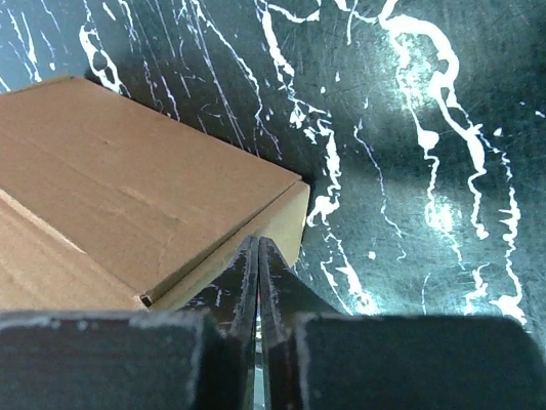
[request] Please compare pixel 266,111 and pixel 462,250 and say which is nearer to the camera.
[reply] Pixel 462,250 is nearer.
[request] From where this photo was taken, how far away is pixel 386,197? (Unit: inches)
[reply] About 6.3 inches.
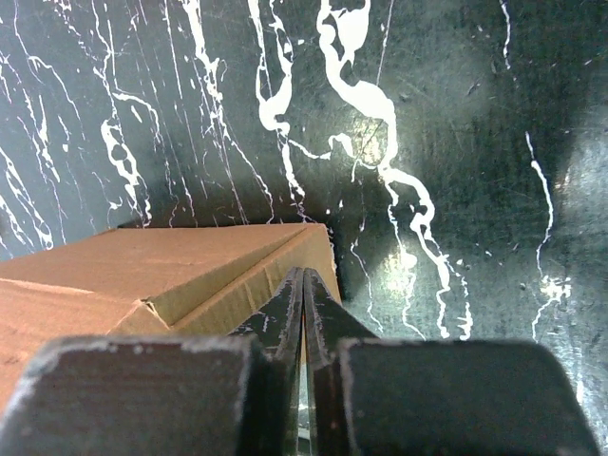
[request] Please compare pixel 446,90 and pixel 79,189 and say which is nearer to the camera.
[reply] Pixel 446,90 is nearer.
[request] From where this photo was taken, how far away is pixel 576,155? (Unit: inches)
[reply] About 4.8 inches.
